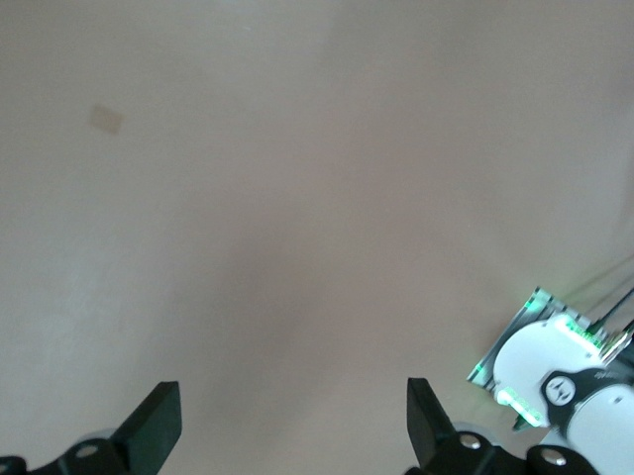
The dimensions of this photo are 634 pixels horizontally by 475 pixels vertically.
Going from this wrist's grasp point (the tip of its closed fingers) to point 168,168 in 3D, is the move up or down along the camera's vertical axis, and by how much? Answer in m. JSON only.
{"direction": "up", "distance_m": 0.144}

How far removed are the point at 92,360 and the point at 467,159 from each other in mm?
549

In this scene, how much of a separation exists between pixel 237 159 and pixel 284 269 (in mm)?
152

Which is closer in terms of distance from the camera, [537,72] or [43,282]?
[43,282]

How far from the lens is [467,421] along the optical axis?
67.4 cm

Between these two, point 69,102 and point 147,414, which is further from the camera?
point 69,102

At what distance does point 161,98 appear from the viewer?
0.405 meters

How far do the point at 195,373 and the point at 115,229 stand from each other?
22.1 centimetres

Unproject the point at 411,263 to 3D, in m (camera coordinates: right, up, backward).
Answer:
(0.129, -0.031, -0.541)

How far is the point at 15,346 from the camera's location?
17.89 inches

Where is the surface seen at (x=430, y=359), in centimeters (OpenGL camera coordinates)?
(17.5, -18.7, -60.7)

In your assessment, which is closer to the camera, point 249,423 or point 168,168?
point 168,168

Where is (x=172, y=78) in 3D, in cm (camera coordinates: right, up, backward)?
(-15.5, 17.2, -40.2)

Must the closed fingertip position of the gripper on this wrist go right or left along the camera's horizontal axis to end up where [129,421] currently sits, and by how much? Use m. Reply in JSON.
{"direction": "left", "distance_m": 0.050}

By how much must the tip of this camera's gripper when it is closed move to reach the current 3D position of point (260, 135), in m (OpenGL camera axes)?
(-0.058, 0.185, -0.276)

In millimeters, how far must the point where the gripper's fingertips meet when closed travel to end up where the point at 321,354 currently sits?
406

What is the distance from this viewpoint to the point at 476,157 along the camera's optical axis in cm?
51.0

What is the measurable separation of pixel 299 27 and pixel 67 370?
1.630 ft

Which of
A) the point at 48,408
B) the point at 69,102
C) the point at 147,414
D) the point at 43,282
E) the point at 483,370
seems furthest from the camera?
the point at 483,370

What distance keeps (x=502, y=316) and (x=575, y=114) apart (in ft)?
1.029

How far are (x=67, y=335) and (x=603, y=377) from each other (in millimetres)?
703

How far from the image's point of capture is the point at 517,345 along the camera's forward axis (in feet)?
2.006

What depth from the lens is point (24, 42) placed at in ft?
1.194

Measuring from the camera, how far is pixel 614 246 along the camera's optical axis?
0.619 meters

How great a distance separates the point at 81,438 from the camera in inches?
20.15

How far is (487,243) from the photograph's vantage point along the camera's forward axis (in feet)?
1.835

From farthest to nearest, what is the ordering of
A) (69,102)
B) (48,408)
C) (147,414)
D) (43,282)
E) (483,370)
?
(483,370)
(48,408)
(43,282)
(69,102)
(147,414)
